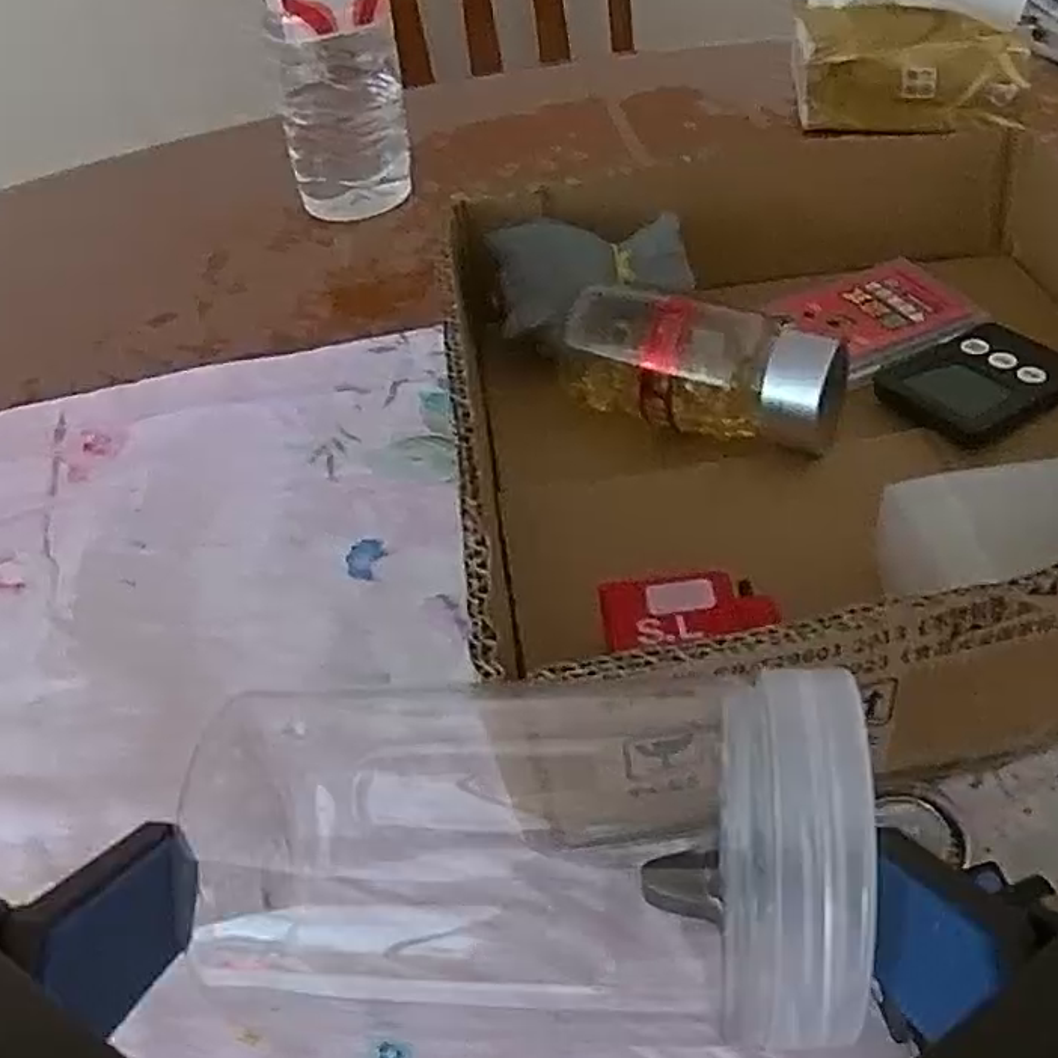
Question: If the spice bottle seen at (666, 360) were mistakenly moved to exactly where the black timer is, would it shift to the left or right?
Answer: right

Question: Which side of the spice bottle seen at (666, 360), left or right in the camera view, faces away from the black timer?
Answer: left

